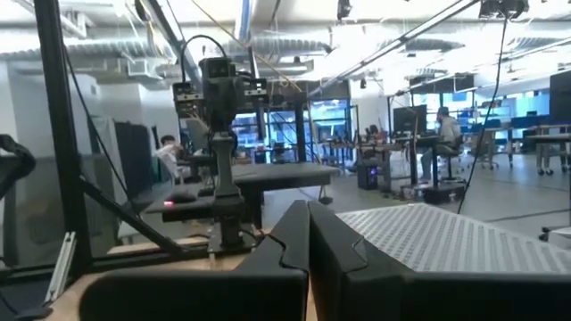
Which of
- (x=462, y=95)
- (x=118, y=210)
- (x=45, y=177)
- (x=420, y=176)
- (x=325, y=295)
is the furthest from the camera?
(x=462, y=95)

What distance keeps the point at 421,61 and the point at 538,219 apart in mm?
3297

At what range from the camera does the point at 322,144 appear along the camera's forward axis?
19.168 ft

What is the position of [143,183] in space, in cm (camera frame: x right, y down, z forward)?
(-285.6, 42.5, 590.3)

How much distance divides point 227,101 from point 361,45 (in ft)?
16.43

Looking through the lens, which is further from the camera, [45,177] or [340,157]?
[340,157]

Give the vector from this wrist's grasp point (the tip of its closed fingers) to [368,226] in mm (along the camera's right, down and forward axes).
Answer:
(118, 79, 328)

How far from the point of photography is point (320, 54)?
17.181 ft

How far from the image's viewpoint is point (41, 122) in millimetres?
4087

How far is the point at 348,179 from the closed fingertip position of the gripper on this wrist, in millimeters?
6516

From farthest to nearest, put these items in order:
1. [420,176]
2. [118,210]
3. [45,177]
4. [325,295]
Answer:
[420,176] → [45,177] → [118,210] → [325,295]

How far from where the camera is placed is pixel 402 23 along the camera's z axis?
15.631 ft

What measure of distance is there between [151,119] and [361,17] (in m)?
4.09

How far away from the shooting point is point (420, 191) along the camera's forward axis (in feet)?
15.16

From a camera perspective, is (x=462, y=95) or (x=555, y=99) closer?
(x=555, y=99)

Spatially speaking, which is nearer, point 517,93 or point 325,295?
point 325,295

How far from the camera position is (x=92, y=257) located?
2.320ft

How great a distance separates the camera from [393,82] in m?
5.49

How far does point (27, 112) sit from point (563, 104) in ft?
19.98

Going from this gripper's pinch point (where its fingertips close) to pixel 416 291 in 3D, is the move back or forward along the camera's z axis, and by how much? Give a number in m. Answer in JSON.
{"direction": "back", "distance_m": 0.073}

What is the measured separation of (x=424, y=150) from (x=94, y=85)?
18.748ft

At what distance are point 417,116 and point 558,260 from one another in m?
4.65

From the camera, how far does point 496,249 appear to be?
12.87 inches

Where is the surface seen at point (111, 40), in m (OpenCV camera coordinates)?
(-2.560, -1.826, 4.302)

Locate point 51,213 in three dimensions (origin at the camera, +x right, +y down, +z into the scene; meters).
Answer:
(-1.191, 0.263, 1.477)

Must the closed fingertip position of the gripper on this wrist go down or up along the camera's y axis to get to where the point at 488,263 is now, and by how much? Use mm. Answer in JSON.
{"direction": "down", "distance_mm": 86}

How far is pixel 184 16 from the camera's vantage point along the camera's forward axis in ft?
13.07
